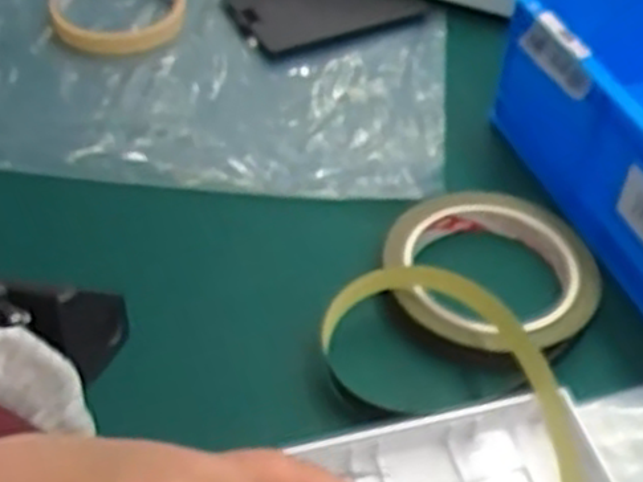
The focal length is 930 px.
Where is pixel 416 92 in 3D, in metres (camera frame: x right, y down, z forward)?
(0.058, -0.090, 0.561)

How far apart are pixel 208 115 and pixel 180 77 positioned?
0.148 ft

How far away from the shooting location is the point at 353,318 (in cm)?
43.6

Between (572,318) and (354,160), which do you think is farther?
(354,160)

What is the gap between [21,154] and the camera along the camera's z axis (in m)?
0.512

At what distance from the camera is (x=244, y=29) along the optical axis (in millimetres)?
595

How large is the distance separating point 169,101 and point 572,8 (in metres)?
0.233

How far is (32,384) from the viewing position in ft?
0.867

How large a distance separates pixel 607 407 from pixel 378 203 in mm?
156

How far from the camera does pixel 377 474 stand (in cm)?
36.1

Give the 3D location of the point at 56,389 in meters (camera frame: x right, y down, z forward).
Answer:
(-0.077, 0.043, 0.270)

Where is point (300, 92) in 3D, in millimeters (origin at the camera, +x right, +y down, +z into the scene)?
(-13, -90, 558)

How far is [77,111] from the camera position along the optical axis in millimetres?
529

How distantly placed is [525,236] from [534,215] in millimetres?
12

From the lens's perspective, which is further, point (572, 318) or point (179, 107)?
point (179, 107)

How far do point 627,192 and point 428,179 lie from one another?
0.107 metres

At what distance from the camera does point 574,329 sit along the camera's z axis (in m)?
0.425

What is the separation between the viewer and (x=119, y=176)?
0.505 m

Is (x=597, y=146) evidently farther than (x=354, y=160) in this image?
No

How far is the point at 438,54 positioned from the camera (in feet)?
1.928
